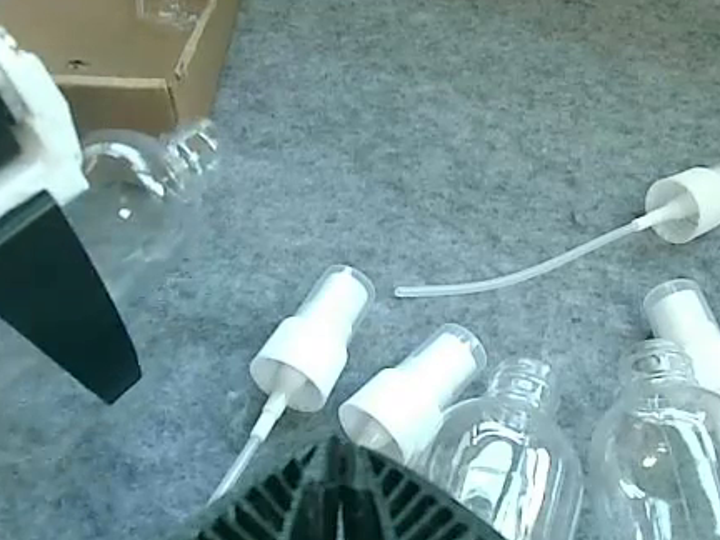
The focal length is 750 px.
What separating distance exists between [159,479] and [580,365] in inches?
4.87

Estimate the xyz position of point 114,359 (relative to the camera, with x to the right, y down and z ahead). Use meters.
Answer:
(-0.056, 0.021, 0.175)

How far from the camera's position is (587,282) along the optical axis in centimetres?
24.3

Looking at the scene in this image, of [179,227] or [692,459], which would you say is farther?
[179,227]

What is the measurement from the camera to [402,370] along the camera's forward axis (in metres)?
0.202

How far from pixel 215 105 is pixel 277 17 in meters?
0.068

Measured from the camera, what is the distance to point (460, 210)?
265mm

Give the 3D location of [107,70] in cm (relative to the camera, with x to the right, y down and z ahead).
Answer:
(-10.1, -7.9, 31.3)

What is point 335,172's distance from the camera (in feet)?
0.910

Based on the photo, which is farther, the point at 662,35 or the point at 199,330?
the point at 662,35

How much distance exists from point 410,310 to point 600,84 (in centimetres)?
14.9

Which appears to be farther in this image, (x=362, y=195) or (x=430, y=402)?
(x=362, y=195)

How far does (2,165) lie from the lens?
0.464ft

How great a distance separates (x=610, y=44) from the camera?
0.336 metres

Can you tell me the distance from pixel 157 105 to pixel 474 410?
0.451 ft

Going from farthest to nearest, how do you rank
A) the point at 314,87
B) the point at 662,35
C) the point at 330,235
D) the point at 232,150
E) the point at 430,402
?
the point at 662,35
the point at 314,87
the point at 232,150
the point at 330,235
the point at 430,402

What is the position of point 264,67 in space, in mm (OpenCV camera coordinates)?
(-40, -84, 320)

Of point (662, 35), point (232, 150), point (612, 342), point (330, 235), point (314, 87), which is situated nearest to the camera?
point (612, 342)

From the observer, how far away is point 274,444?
20.4 centimetres

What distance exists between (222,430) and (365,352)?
0.047 meters

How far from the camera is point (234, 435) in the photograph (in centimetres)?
20.5

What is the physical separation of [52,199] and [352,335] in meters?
0.100

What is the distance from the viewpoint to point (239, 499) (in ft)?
0.354
